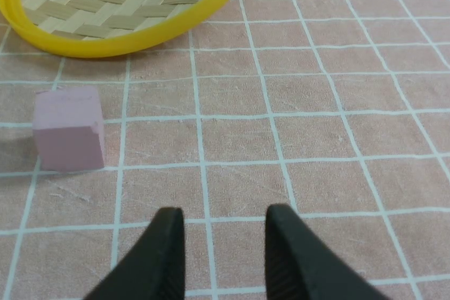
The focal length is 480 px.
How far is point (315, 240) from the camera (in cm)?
9.7
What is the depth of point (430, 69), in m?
0.358
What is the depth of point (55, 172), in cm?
28.1
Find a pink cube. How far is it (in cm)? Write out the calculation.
Location: (67, 115)
Opposite edges: (64, 88), (72, 170)
Span in pixels = sqrt((72 - 64)**2 + (170 - 88)**2) = 82 px
Real span ~ 4.8 cm
Depth = focal length * real span / span in pixels = 480 * 4.8 / 82 = 28.1 cm
